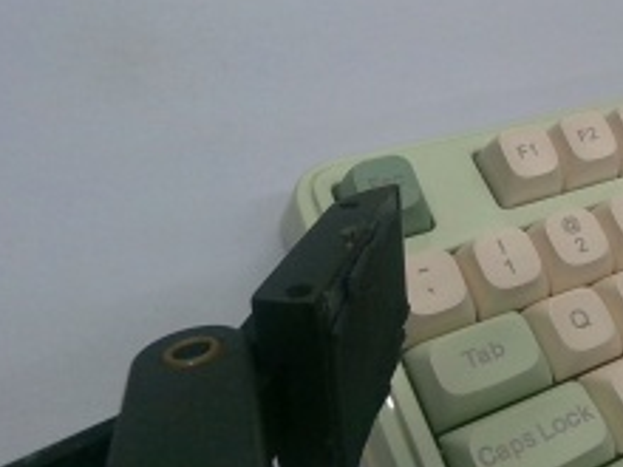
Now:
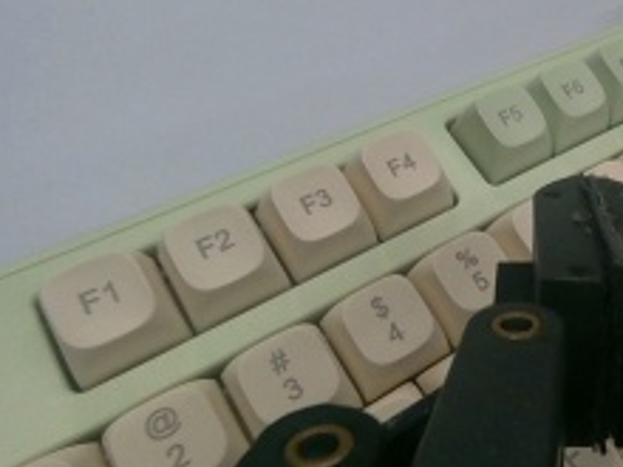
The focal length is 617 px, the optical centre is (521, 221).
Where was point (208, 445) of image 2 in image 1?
[596, 244]
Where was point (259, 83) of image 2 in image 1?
[541, 70]
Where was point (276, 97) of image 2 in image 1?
[554, 81]
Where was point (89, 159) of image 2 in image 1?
[436, 102]
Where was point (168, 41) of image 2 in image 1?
[477, 35]
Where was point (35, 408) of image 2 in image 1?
[481, 213]
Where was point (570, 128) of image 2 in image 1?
out of view
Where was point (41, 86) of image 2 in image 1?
[400, 53]
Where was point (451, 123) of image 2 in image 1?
out of view
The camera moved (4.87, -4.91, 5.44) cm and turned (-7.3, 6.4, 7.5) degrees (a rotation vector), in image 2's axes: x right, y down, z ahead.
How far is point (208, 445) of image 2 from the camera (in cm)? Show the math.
In image 1: (596, 244)
Lens distortion: small
With the camera's turn undone = (596, 244) rotated by (7.3, -6.4, -7.5) degrees = (524, 160)
Disparity in x = 524 - 208 = 316 px
Pixels from centre = 524 - 521 = 3 px
Depth = (focal length * move right - pixels from centre * move ahead) / disparity = (617 * 4.87 - 3 * 5.44) / 316 = (3004.79 - 16.32) / 316 = 2988.47 / 316 = 9.5 cm
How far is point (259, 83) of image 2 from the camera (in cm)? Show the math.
In image 1: (541, 70)
Lens distortion: small
With the camera's turn undone = (541, 70) rotated by (7.3, -6.4, -7.5) degrees = (445, -14)
Disparity in x = 445 - 259 = 186 px
Pixels from centre = 445 - 521 = -76 px
Depth = (focal length * move right - pixels from centre * move ahead) / disparity = (617 * 4.87 - (-76) * 5.44) / 186 = (3004.79 - (-413.44)) / 186 = 3418.23 / 186 = 18.4 cm
